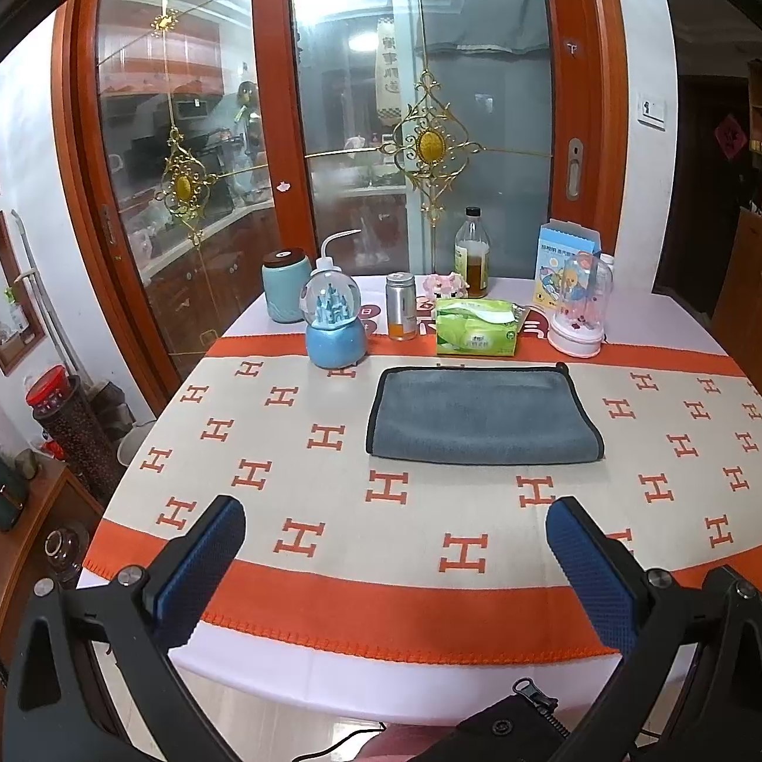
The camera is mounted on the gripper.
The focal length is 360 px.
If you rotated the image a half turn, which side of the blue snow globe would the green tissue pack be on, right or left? left
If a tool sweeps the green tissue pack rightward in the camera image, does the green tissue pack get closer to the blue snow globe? no
